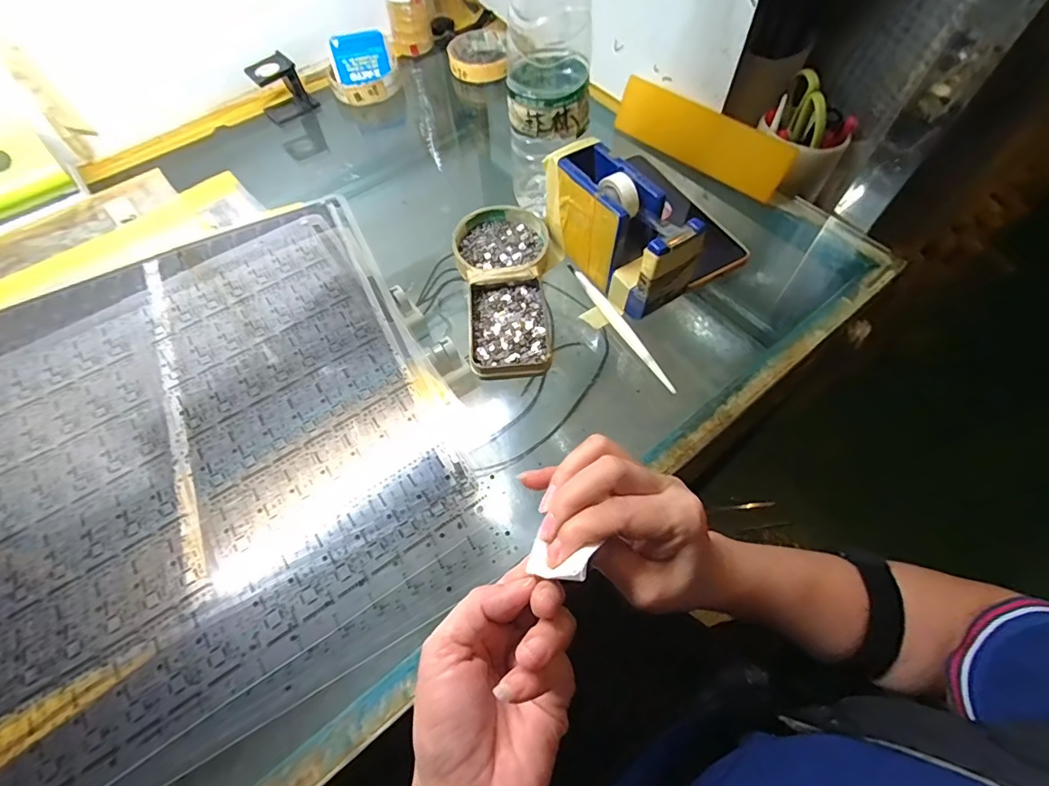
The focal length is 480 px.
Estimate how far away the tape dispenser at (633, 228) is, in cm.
37.4
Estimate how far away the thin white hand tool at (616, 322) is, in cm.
38.2
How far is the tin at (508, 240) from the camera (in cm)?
41.5
